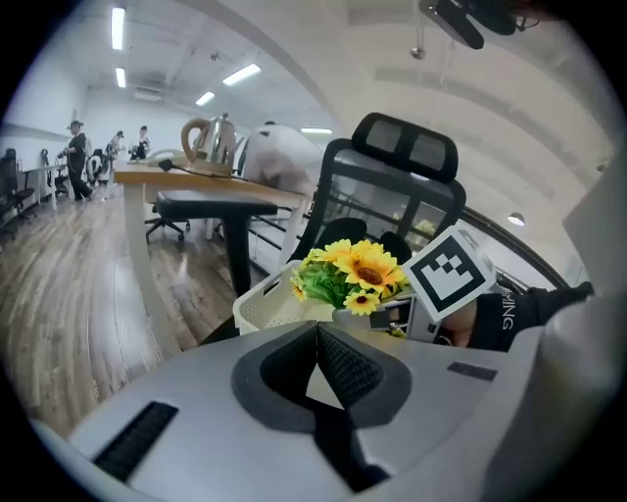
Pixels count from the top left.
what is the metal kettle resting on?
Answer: the kettle is on top of a wooden table.
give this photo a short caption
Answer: gripper view of a bright office
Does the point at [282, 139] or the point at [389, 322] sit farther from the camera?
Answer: The point at [282, 139].
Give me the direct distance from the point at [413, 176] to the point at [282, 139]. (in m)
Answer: ~0.504 m.
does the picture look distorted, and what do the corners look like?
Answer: yes, it has a strong fisheye warp and the corners fade to black.
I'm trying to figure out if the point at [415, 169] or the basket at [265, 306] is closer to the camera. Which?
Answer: The basket at [265, 306].
